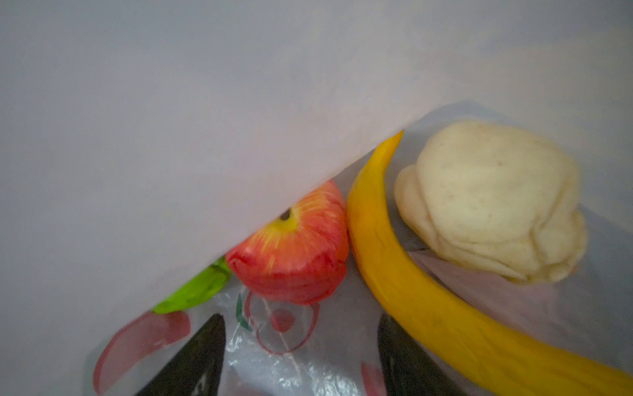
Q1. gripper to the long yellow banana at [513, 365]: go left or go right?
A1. Right

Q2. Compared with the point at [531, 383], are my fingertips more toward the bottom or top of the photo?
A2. Top

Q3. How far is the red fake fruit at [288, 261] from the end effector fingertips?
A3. About 2.7 cm

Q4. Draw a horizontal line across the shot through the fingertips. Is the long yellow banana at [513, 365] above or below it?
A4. Below

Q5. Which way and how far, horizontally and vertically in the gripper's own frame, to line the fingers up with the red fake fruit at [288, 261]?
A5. Left: 0.5 cm and up: 2.5 cm

